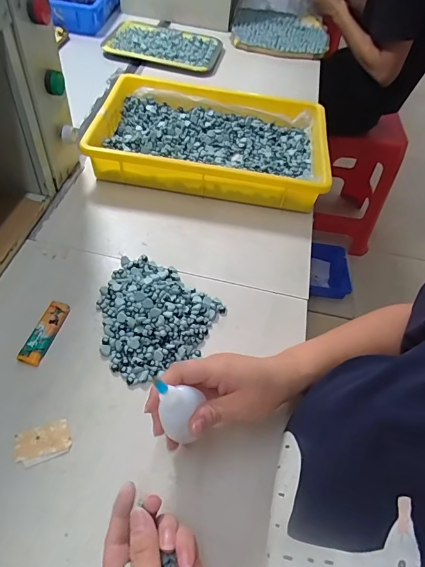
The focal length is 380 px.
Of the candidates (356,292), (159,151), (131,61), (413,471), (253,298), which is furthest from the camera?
(356,292)

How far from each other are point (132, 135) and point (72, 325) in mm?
374

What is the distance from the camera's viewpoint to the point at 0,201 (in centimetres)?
54.5

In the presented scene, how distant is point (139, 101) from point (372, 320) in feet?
1.84

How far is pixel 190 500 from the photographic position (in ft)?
1.09

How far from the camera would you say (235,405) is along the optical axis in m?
0.31

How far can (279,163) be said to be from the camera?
64.5 cm

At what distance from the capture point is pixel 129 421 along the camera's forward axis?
370mm

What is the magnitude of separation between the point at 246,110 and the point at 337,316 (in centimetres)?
98.9

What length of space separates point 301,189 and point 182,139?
24.2 centimetres

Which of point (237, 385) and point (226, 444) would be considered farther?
point (226, 444)

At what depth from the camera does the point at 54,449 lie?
345mm

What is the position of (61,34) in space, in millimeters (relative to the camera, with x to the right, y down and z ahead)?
(-357, -586, 908)

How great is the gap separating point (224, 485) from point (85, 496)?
0.413ft

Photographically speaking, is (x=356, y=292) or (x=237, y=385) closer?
(x=237, y=385)

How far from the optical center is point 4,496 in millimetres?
321

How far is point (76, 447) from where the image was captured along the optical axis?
1.147 ft

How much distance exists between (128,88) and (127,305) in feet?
1.52

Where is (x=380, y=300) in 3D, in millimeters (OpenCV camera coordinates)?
(796, 84, 1799)

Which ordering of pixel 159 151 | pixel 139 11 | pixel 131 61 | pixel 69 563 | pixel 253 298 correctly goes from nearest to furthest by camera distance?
pixel 69 563 < pixel 253 298 < pixel 159 151 < pixel 131 61 < pixel 139 11

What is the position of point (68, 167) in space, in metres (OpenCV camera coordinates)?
(-0.226, -0.182, 0.596)

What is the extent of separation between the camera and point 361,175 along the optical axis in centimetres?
182.2

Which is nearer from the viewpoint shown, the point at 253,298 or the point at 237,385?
the point at 237,385
